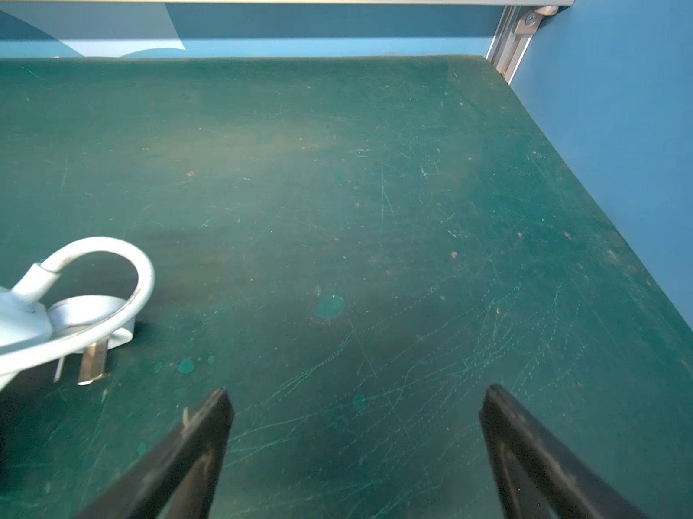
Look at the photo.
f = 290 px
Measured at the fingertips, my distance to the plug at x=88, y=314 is 14.7 cm.
